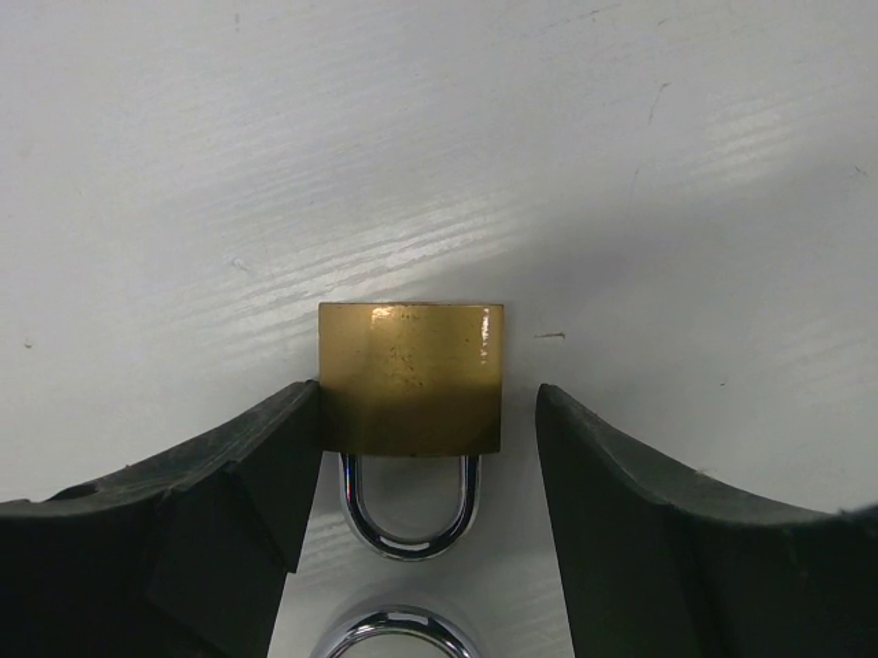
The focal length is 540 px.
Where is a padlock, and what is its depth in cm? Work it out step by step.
Location: (409, 370)
Edge pixels: (321, 431), (500, 431)
Span in pixels = 500 - 321 = 179 px
True span ≈ 4.8 cm
Depth = focal length * true span / span in pixels = 540 * 4.8 / 179 = 14.5 cm
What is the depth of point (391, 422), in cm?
14.0
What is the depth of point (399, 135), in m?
0.148
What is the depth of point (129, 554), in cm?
6.2
